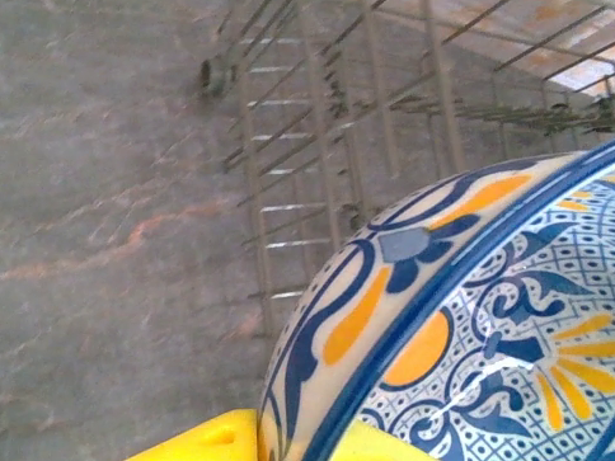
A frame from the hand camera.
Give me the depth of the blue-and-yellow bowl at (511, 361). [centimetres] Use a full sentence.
The estimated depth of the blue-and-yellow bowl at (511, 361) from the camera is 13.6 centimetres.
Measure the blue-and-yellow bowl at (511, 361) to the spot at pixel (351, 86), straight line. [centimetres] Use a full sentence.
The blue-and-yellow bowl at (511, 361) and the spot at pixel (351, 86) are 42.0 centimetres apart.
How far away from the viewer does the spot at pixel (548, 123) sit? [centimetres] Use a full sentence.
In camera coordinates, the spot at pixel (548, 123) has a depth of 66.5 centimetres.
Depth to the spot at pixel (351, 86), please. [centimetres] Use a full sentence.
Measured from the camera, the spot at pixel (351, 86) is 51.5 centimetres away.
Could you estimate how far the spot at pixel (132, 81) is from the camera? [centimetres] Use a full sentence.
Looking through the camera, the spot at pixel (132, 81) is about 39.6 centimetres away.
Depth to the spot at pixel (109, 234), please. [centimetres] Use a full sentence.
The image puts the spot at pixel (109, 234) at a depth of 36.1 centimetres.
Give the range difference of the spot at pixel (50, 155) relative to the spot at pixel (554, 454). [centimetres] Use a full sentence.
The spot at pixel (50, 155) is more remote from the camera than the spot at pixel (554, 454) by 21.6 centimetres.
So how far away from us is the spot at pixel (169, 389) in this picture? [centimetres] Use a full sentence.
The spot at pixel (169, 389) is at a depth of 35.9 centimetres.
